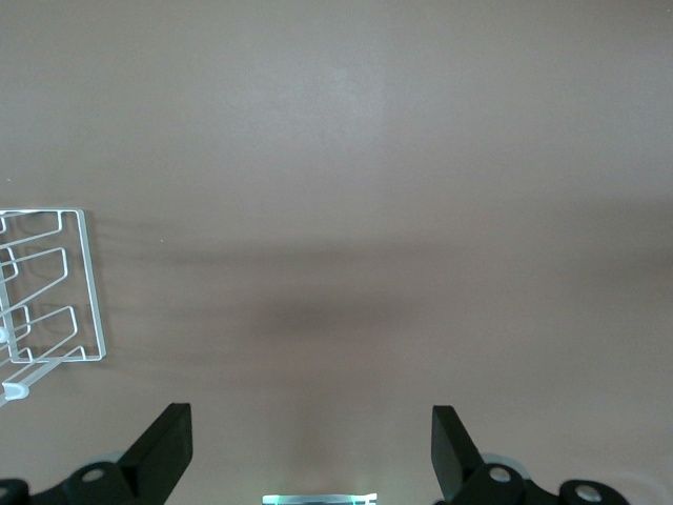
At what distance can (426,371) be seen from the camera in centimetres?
64.5

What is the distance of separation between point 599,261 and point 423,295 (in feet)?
0.889

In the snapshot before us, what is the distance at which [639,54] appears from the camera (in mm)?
539

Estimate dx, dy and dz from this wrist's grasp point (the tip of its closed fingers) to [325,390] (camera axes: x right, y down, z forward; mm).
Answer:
(-12, 150, 483)

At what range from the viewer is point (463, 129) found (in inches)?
21.90

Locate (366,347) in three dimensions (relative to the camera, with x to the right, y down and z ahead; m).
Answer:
(0.041, 0.140, 0.631)

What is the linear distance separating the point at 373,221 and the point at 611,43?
39.1cm

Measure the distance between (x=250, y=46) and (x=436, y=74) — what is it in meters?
0.246

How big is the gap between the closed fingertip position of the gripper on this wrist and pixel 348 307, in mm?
451

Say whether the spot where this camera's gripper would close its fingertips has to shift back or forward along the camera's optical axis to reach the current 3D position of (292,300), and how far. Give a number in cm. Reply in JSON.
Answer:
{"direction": "forward", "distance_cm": 44.4}

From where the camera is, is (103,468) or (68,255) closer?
(103,468)

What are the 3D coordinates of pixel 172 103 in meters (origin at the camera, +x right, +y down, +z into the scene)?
(-0.221, -0.203, 0.536)

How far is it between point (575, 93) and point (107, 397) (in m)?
0.823

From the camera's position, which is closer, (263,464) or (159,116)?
(159,116)

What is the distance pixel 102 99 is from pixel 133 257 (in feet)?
0.706

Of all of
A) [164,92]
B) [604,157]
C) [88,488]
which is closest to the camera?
[88,488]

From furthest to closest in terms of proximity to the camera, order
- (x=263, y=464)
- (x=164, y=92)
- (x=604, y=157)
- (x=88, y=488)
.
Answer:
(x=263, y=464) > (x=604, y=157) > (x=164, y=92) > (x=88, y=488)

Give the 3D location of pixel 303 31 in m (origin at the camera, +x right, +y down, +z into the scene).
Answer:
(-0.047, -0.290, 0.520)

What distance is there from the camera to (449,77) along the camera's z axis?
53.9cm

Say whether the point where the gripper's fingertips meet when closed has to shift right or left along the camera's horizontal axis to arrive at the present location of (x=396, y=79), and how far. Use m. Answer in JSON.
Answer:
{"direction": "right", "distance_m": 0.086}

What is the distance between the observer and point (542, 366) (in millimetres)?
649

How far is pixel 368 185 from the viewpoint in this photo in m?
0.571

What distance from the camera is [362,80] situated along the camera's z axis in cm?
53.7

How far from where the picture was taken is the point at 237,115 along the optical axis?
0.543 m

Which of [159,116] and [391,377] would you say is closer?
[159,116]

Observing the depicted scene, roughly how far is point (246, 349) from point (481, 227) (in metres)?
0.396

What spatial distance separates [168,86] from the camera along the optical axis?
1.743 ft
